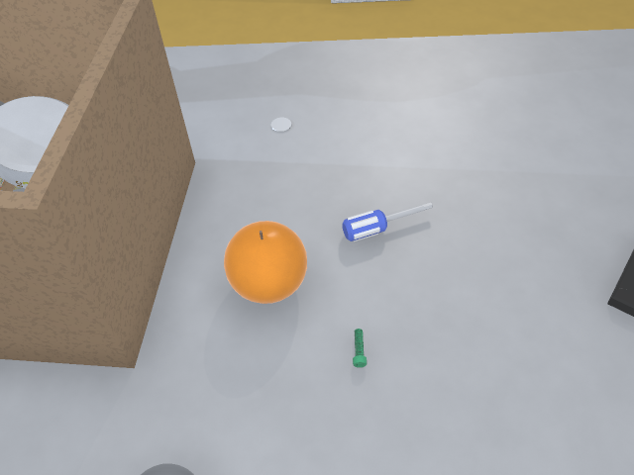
Given the coin located at (281, 125) and the screwdriver located at (373, 222), the farther one from the lens is the coin.
When point (150, 350) and point (179, 167) are compared by camera distance, the farther is point (179, 167).
The depth of the bolt located at (359, 349) is 53 cm.
